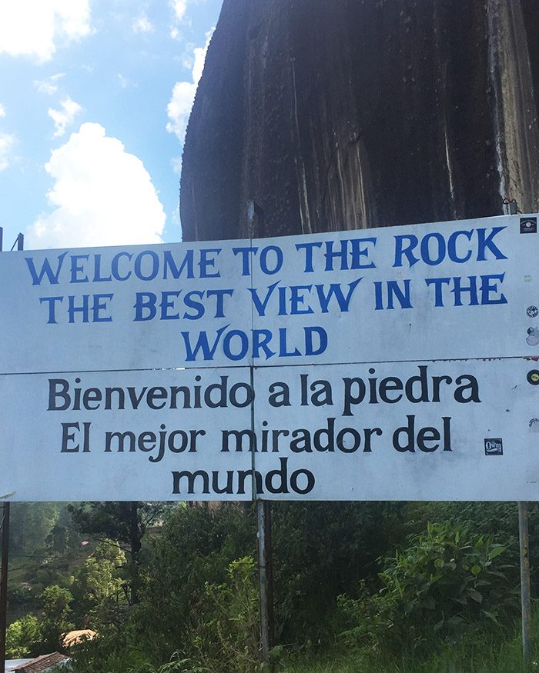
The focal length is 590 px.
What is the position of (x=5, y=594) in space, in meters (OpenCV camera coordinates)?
(-1.54, 1.51, 3.42)

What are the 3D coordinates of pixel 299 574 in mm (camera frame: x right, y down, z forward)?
(272, 2185, 5387)

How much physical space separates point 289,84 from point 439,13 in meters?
3.48

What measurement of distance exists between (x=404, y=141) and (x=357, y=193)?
105 centimetres

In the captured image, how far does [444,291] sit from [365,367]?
0.62m

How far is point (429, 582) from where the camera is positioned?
373 centimetres

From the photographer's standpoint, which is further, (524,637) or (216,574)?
(216,574)

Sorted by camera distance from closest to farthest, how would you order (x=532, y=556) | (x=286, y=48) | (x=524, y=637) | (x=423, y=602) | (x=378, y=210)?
(x=524, y=637) < (x=423, y=602) < (x=532, y=556) < (x=378, y=210) < (x=286, y=48)

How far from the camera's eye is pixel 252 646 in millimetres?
3635

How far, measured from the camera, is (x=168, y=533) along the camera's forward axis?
732 cm

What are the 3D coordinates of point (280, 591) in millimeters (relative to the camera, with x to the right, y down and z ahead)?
(99, 2268, 5219)

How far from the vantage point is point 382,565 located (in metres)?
5.72

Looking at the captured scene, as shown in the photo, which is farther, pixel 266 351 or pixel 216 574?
pixel 216 574

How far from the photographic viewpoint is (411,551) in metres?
4.32

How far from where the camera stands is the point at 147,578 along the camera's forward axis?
5.13 meters

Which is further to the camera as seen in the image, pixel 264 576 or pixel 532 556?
pixel 532 556

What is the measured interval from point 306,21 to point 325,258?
8.37 meters

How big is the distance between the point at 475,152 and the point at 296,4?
548 centimetres

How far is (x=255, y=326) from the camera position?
3.48 metres

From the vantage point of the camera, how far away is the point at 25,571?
52.3 m

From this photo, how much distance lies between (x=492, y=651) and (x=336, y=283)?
86.9 inches

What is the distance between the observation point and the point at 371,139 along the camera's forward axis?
336 inches

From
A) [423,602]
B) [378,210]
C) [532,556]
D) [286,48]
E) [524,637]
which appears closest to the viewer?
[524,637]
